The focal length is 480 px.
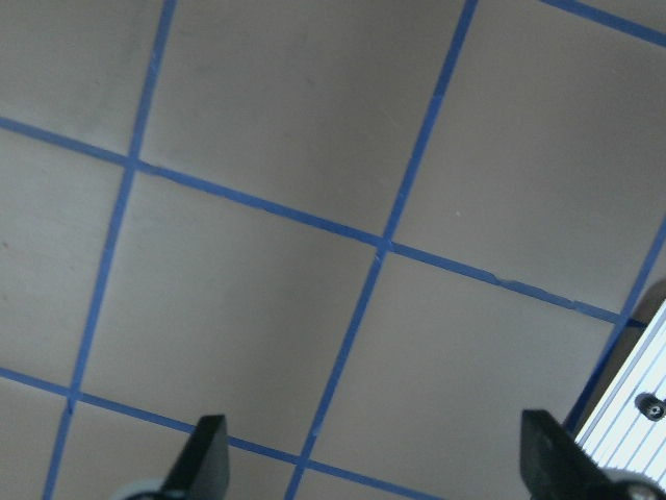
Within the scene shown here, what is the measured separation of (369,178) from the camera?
43.0 centimetres

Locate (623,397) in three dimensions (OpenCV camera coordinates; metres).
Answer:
(0.282, 0.144, 0.471)

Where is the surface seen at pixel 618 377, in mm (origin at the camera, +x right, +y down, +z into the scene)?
(274, 123, 466)

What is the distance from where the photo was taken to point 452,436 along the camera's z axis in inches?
19.05

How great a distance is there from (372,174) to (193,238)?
0.568ft

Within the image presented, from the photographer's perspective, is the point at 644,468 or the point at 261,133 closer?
the point at 261,133

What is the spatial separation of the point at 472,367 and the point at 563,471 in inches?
14.30

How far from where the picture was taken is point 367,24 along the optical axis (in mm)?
404

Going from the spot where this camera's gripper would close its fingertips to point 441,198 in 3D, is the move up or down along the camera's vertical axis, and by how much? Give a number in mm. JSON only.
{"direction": "up", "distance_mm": 104}

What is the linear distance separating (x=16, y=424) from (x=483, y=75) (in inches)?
22.06

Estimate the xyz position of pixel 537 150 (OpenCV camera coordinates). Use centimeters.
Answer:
(17.7, -8.7, 42.3)

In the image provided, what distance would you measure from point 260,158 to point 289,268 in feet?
0.336

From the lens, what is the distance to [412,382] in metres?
0.472

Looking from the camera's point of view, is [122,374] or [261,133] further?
[122,374]

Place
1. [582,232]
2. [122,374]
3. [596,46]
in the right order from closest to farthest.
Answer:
[596,46] → [582,232] → [122,374]

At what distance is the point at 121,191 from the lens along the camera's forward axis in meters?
0.436

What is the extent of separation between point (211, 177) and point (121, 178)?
0.081 metres

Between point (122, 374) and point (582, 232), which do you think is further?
point (122, 374)

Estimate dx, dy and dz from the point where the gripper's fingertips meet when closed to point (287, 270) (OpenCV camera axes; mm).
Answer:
(-56, -39, 289)

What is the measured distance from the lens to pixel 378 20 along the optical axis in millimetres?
403

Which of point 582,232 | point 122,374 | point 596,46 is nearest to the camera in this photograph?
point 596,46

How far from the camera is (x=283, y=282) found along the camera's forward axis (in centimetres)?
45.2

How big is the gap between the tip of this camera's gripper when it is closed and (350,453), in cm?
36.1

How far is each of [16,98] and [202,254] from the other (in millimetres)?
209

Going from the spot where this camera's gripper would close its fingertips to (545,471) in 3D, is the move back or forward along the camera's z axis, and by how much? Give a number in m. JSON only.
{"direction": "back", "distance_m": 0.032}

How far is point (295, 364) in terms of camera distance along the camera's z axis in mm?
469

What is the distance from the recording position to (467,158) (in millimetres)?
426
